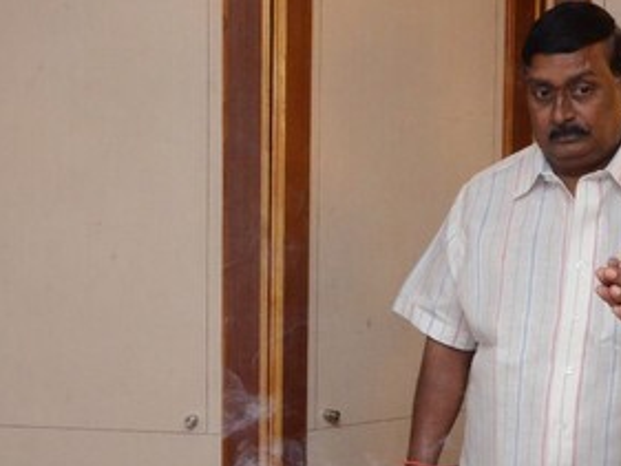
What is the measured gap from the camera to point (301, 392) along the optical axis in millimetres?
3871

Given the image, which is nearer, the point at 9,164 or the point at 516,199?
the point at 516,199

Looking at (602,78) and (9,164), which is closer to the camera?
(602,78)

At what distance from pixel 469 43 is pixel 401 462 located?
3.48 feet

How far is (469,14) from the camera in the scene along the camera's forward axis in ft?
13.3

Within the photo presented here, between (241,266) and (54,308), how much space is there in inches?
19.1

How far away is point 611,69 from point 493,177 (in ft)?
1.05

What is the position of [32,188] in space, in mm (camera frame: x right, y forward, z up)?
(-677, 3958, 106)

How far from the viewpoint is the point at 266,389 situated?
383cm

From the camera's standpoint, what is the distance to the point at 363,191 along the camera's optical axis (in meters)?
3.96

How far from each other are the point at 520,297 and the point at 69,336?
126cm

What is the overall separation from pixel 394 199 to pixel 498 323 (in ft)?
2.79

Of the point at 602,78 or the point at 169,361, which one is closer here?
the point at 602,78

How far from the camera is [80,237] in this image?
12.9 ft

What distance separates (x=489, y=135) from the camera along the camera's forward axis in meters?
4.12

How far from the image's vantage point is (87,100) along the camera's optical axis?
3.93 meters

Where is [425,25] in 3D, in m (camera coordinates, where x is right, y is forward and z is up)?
(0.28, 4.01, 0.51)

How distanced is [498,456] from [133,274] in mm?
1148

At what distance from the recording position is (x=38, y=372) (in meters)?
3.95

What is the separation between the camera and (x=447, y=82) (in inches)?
159

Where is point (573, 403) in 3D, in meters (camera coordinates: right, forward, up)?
(0.51, 3.10, -0.33)
